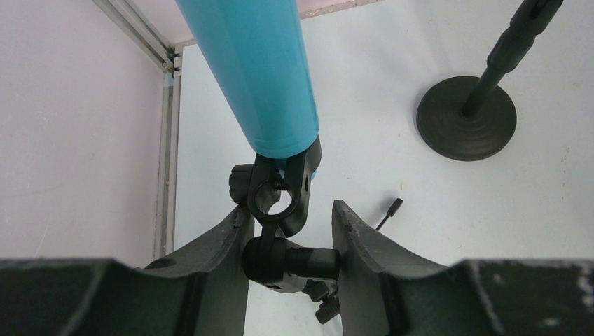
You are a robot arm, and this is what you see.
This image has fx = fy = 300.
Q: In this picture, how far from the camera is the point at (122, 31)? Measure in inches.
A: 17.6
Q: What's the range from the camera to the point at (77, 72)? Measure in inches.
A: 14.1
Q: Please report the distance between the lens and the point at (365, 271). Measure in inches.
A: 2.9
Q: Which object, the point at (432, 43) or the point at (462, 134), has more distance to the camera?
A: point at (432, 43)
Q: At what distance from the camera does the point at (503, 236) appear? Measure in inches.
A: 12.6
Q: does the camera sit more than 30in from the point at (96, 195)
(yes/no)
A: No
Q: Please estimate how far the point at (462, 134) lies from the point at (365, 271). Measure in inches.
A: 13.2
